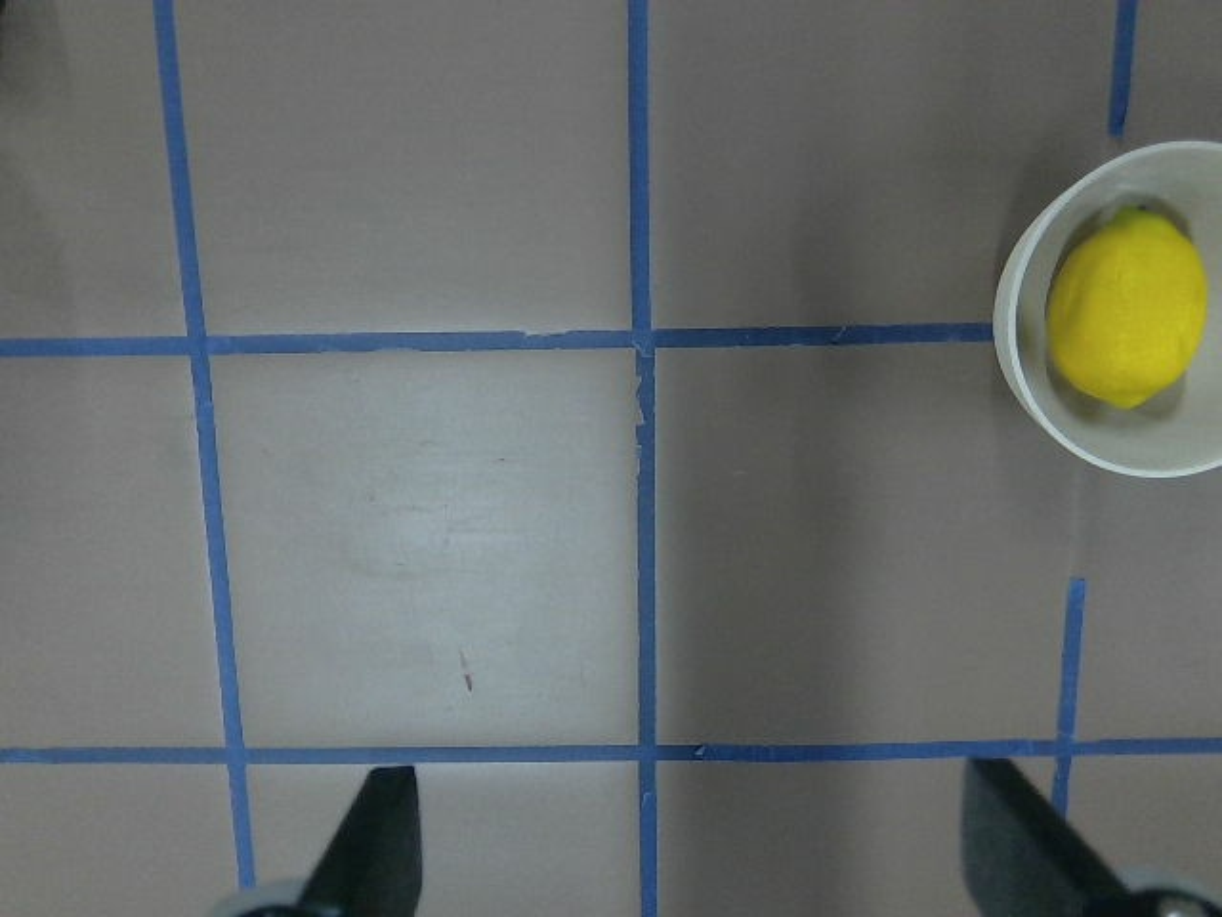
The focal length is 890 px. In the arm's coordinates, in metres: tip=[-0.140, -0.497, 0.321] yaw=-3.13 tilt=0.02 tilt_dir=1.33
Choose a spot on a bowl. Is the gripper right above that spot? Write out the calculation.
Bowl: at (1146, 449)
Going straight down, the gripper lands at: (646, 485)
Gap right in the image ≈ 0.246 m
Gap up in the image ≈ 0.021 m
Image right, in the arm's axes = (cos(yaw), sin(yaw)) = (cos(-3.13), sin(-3.13)) = (-1.000, -0.012)
Image up, in the arm's axes = (-sin(yaw), cos(yaw)) = (0.012, -1.000)
Move = gap right × image right + gap up × image up = 0.246 × (-1.000, -0.012) + 0.021 × (0.012, -1.000) = (-0.246, -0.024) m
Goal = tip + move = (-0.140, -0.497) + (-0.246, -0.024) = (-0.386, -0.521) m
Length of the move = √((-0.246)² + (-0.024)²) = 0.247 m
Lined up (within 0.02 m)? 0.247 ≥ 0.02, so no
